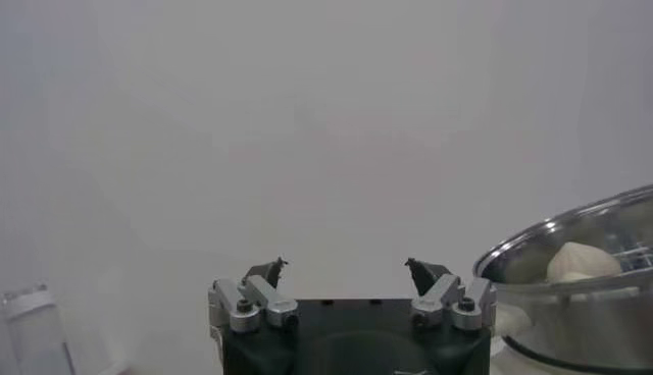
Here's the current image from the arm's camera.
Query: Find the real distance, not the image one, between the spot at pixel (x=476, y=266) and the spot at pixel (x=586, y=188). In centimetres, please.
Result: around 44.6 centimetres
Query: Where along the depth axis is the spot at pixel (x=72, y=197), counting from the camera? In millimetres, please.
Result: around 663 millimetres
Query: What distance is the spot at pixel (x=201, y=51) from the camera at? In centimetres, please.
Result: around 66.7 centimetres
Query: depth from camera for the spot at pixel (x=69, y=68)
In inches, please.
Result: around 26.3 inches
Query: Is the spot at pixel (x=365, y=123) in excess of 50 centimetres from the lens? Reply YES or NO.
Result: YES
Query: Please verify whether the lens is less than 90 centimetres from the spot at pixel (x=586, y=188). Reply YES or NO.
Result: YES
